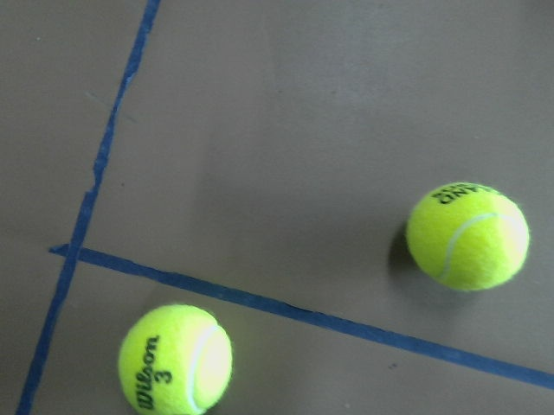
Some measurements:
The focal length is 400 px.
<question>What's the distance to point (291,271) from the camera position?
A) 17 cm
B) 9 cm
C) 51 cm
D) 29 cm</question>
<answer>D) 29 cm</answer>
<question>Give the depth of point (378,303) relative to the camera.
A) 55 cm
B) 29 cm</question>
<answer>B) 29 cm</answer>
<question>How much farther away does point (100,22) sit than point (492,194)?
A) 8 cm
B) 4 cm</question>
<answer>A) 8 cm</answer>
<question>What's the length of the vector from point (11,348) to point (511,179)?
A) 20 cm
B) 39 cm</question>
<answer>B) 39 cm</answer>
